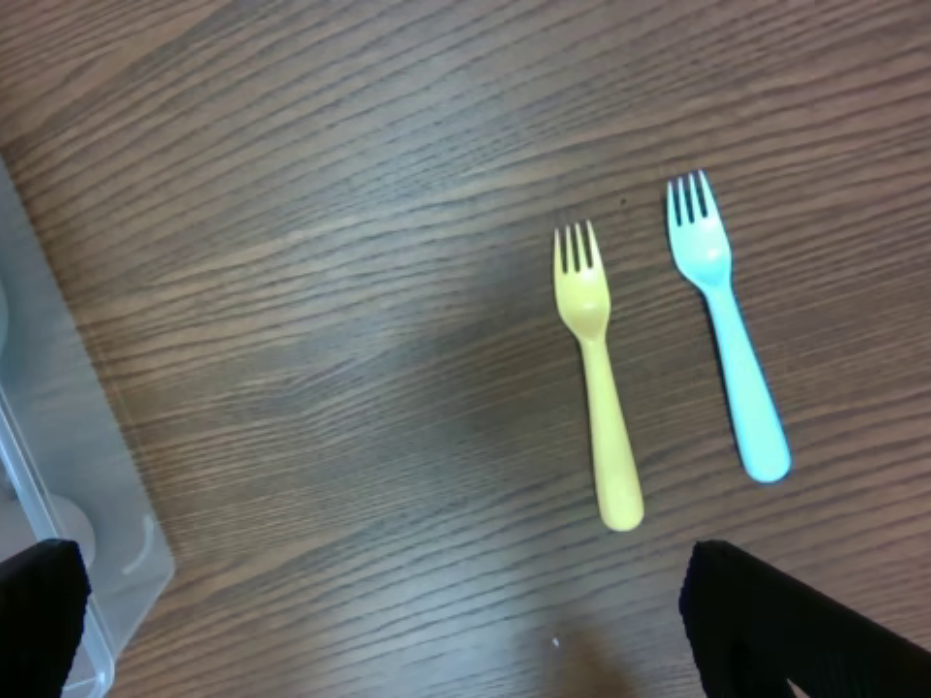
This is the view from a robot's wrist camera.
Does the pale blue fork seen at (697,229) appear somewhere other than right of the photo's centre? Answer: no
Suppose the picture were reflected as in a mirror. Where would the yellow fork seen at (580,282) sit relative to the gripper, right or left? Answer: left
